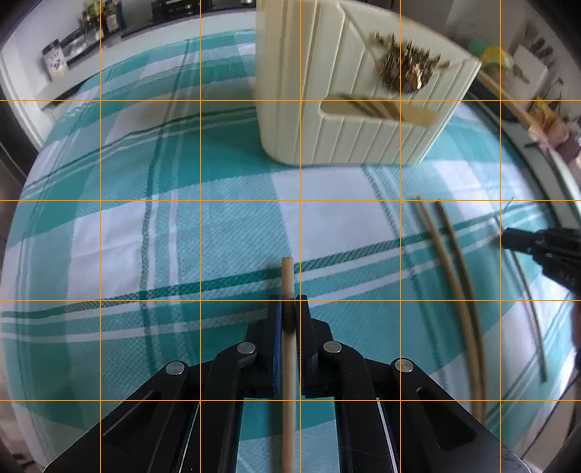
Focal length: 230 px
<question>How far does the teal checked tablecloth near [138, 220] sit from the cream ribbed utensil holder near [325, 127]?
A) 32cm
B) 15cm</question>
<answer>B)</answer>
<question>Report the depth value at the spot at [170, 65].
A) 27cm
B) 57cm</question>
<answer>A)</answer>
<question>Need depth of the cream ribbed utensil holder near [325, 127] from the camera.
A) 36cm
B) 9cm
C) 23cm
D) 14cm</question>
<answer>D)</answer>
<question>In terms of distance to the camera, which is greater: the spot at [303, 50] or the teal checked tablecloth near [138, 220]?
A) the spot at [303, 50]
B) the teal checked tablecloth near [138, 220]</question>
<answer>B)</answer>
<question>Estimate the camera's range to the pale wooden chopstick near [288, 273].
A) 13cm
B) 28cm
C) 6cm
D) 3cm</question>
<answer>A)</answer>
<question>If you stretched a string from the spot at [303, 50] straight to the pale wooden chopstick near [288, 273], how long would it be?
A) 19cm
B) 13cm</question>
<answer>B)</answer>
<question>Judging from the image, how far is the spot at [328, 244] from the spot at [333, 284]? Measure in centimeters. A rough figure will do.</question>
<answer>3cm</answer>
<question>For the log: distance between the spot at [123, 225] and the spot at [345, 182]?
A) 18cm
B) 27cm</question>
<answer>A)</answer>
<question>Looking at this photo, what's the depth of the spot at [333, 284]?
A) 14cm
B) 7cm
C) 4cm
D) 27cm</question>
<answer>A)</answer>
